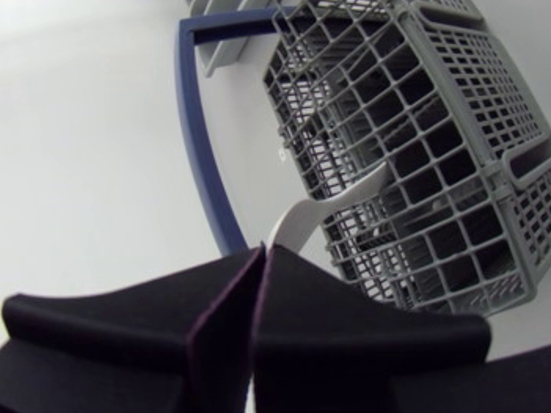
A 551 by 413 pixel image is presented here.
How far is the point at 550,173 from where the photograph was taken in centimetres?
16.8

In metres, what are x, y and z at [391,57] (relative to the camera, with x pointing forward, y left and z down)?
(0.172, -0.063, -0.079)

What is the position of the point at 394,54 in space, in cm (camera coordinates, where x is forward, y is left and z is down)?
(17.0, -6.4, -8.0)

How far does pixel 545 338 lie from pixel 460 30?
0.26 metres

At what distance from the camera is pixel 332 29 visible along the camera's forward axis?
8.29 inches

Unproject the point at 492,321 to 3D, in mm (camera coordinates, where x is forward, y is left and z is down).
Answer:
(276, -198, 113)

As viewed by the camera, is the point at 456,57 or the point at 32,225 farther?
the point at 32,225

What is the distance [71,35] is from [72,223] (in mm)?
529

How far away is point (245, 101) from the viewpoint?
60.3cm

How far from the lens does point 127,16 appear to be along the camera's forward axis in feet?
2.81

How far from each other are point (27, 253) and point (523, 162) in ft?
2.57

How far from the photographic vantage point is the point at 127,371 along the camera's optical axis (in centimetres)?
4.1

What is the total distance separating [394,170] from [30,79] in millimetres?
897

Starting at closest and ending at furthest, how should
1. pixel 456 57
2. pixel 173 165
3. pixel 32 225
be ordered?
pixel 456 57 → pixel 32 225 → pixel 173 165

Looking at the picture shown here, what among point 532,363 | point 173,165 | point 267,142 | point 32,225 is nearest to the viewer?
point 532,363

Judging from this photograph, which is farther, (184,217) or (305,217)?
(184,217)

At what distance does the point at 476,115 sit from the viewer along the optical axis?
0.16 m

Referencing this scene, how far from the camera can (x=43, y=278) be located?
59.1 centimetres

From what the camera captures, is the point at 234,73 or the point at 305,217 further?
the point at 234,73

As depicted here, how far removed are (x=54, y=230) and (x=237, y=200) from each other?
1.314 ft

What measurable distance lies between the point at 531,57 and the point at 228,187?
67.0 cm

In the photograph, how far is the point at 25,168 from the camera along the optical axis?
63.8 cm

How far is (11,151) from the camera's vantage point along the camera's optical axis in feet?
2.08
